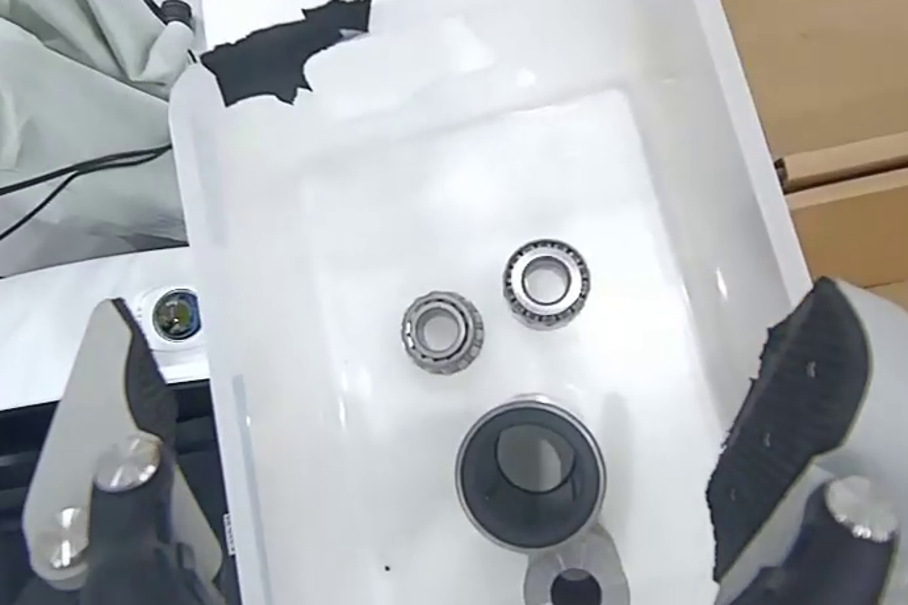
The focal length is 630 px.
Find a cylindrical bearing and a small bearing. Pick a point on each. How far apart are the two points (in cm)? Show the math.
Cylindrical bearing: at (527, 471), depth ≈ 22.1 cm
Small bearing: at (544, 284), depth ≈ 28.5 cm
Gap across the image ≈ 6.6 cm
Depth gap = 28.5 − 22.1 = 6.4 cm
Distance = √(gap across the image² + depth gap²) = √(6.6² + 6.4²) = 9.2 cm
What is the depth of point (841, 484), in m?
0.07
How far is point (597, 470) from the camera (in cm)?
20.9
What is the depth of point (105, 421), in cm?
9.0
